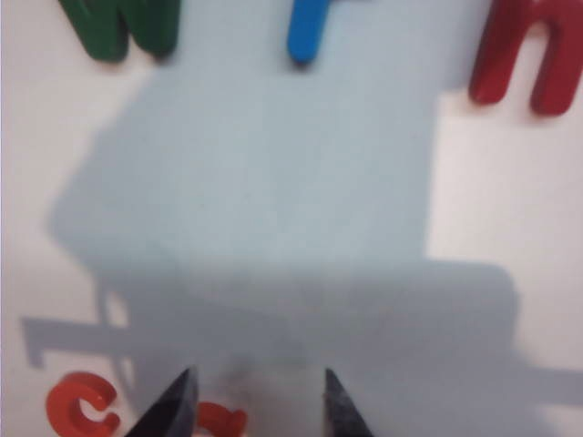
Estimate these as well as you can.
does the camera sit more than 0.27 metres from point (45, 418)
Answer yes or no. No
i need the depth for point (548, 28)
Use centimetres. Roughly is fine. Point (548, 28) sits about 9 centimetres away.
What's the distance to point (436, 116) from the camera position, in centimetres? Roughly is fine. That's 10 centimetres.
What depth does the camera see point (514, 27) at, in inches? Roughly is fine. Around 3 inches.
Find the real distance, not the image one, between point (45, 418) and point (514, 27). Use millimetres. Roughly 178 millimetres.
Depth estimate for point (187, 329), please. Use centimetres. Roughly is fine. About 12 centimetres from the camera.
